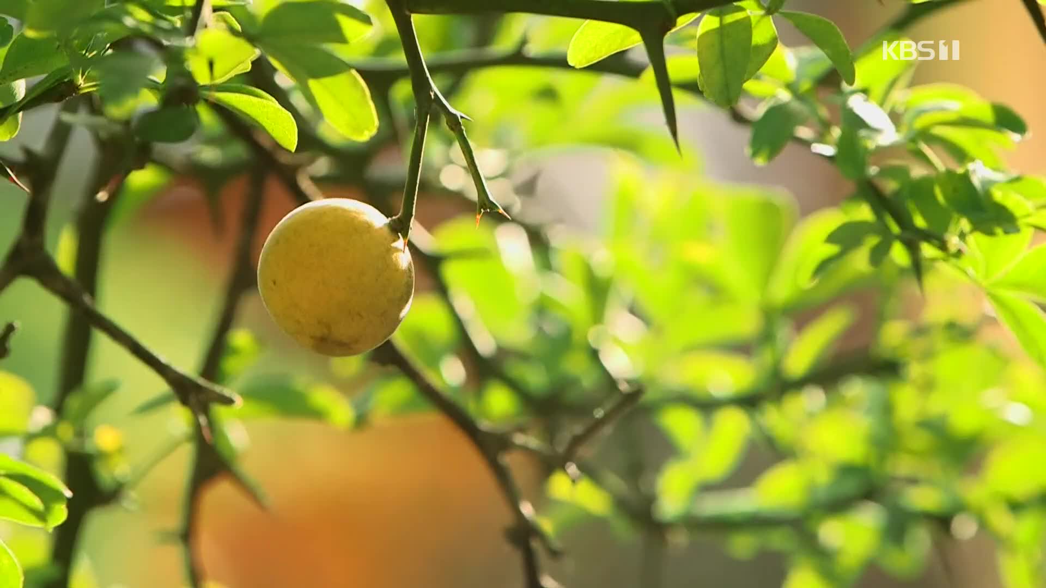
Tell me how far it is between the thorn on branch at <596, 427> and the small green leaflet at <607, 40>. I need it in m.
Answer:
0.134 m
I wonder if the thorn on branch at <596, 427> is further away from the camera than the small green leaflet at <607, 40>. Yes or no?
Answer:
Yes
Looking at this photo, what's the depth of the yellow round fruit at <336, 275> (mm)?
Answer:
354 mm
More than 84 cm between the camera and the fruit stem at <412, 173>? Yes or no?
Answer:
No
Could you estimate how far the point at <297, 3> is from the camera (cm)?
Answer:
34.6 cm
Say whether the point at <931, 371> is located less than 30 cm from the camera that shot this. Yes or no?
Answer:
No
